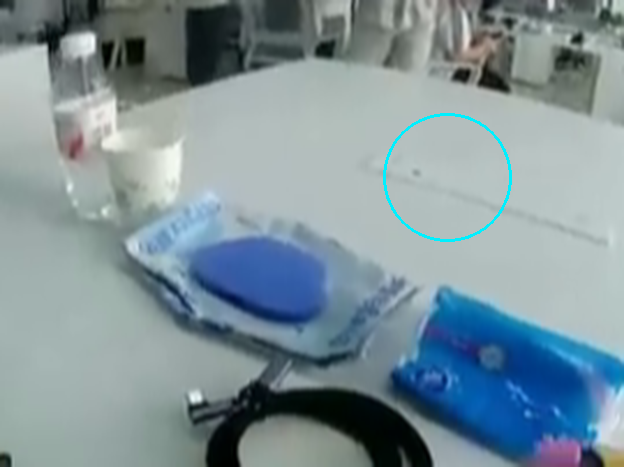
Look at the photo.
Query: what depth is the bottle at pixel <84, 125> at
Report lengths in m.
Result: Around 0.396 meters.
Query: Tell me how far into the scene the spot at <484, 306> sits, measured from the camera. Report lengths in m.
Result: Around 0.271 meters.
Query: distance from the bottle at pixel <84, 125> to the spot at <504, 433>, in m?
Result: Around 0.403 meters.
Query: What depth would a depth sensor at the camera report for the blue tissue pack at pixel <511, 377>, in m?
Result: Around 0.259 meters.
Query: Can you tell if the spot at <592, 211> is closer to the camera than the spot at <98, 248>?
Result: No.
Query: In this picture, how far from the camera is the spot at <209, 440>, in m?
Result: Around 0.230 meters.
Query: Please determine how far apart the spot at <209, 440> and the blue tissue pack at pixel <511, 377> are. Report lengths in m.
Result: Around 0.173 meters.
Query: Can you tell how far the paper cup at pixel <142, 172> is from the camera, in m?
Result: Around 0.386 meters.
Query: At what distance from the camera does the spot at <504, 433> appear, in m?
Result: Around 0.236 meters.
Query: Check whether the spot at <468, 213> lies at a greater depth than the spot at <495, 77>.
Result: No.
